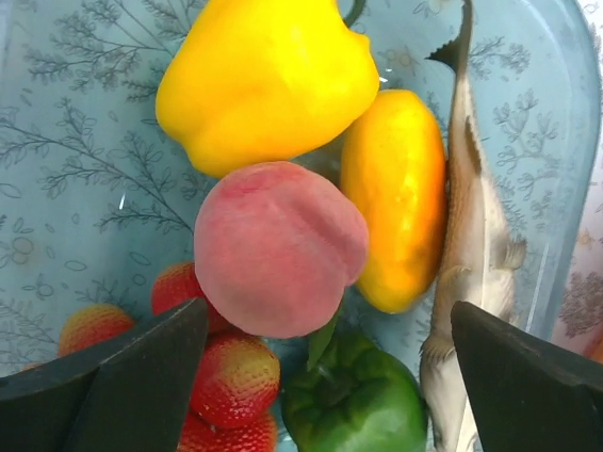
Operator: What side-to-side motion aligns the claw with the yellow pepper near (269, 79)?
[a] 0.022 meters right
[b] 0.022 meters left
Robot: [b]
